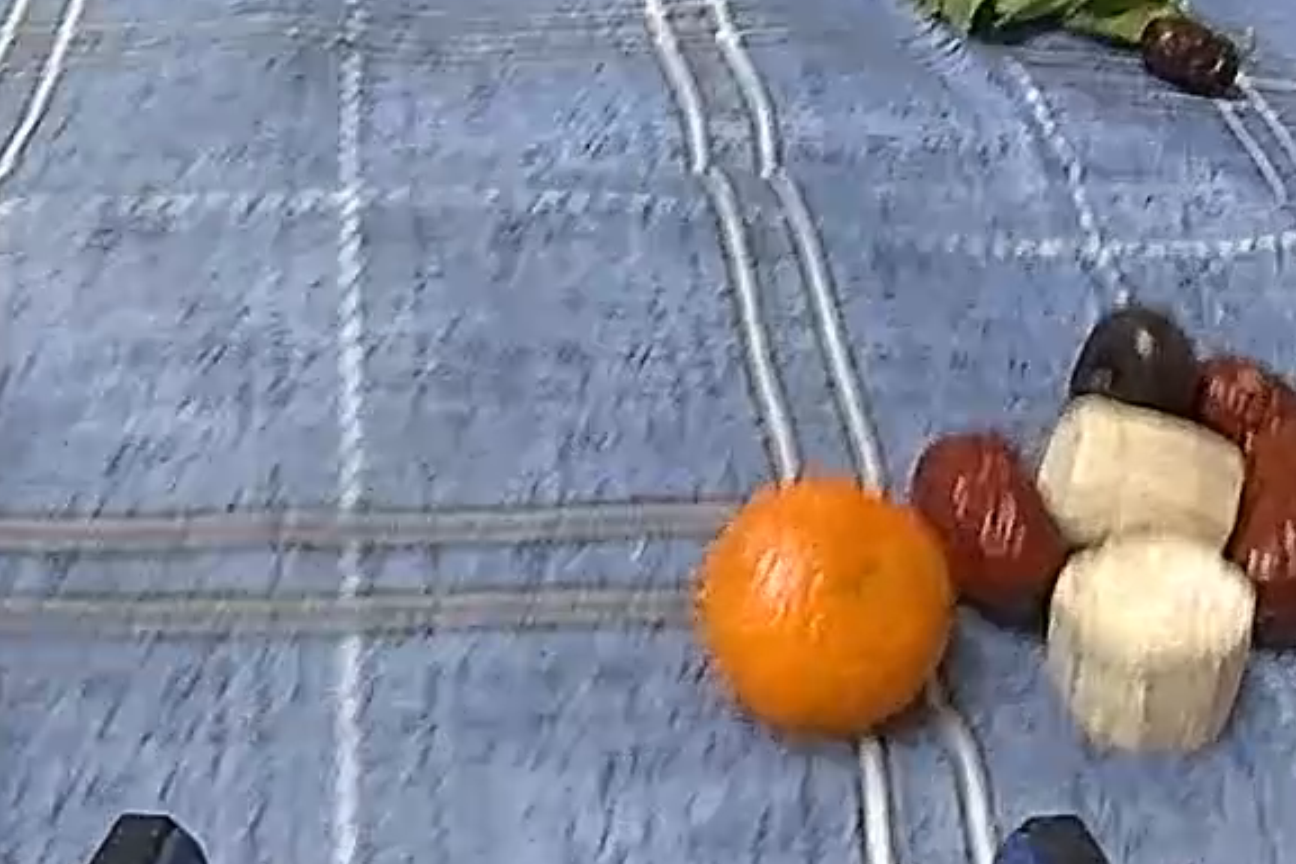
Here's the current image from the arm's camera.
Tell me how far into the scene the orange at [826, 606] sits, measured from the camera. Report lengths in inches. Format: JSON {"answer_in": 7.1}
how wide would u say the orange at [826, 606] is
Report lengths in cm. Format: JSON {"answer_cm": 3.5}
